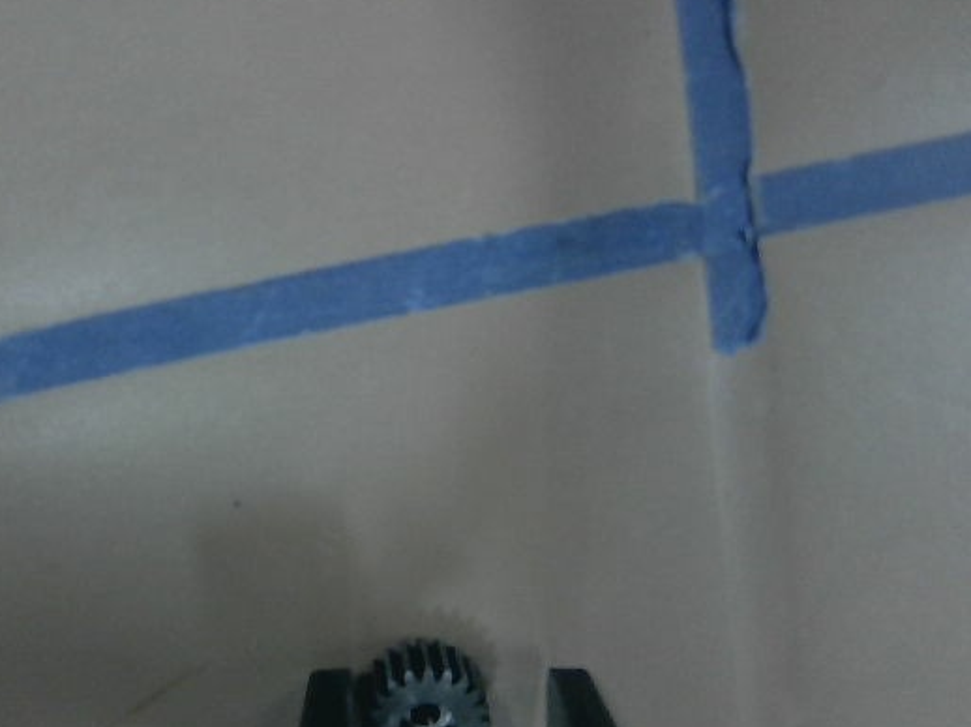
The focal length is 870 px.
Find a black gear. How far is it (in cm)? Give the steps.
Location: (424, 707)
Edges: (362, 722), (485, 695)
Apparent span = sqrt((485 - 362)^2 + (722 - 695)^2) = 126 px
Physical span: about 2.2 cm
Depth = focal length * physical span / apparent span = 870 * 2.2 / 126 = 15.2 cm
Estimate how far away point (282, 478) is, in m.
0.147
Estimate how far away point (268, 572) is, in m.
0.151
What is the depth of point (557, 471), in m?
0.150
